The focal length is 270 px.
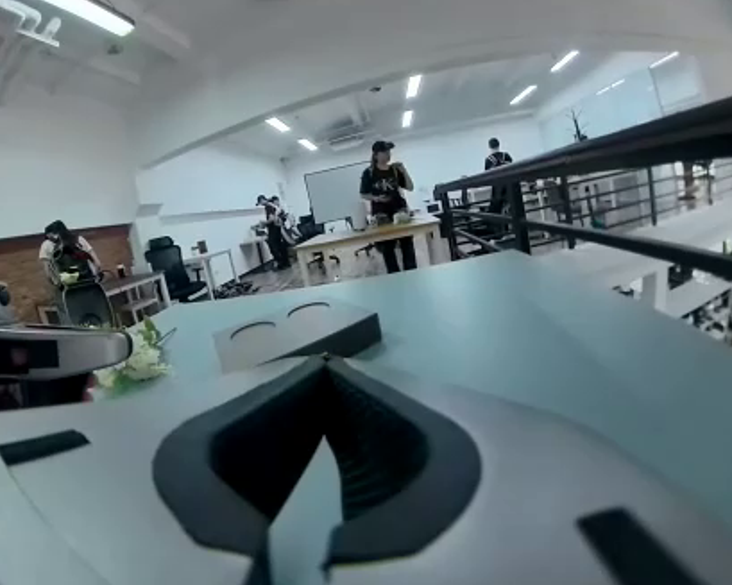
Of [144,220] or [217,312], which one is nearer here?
[217,312]

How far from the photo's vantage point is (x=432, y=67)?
200.8 cm

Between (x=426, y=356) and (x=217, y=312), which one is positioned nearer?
(x=426, y=356)

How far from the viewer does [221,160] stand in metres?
4.390

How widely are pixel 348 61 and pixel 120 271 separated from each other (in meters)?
3.629

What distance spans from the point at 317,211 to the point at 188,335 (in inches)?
161.25

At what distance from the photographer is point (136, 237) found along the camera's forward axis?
9.126ft

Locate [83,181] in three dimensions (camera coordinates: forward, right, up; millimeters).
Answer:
(1914, -3213, 1098)

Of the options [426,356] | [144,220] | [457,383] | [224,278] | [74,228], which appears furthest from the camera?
[224,278]

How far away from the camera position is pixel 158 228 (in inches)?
122.37

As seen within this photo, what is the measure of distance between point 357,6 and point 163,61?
8.222ft

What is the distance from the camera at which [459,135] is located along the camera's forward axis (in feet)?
16.452

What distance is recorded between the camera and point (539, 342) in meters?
0.343

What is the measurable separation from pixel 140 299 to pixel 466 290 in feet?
12.346

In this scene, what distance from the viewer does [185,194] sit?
357.1 centimetres

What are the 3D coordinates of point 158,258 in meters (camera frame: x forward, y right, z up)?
(2.966, -2.742, 0.341)

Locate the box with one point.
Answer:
(296, 337)

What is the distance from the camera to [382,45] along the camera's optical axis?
1.916m
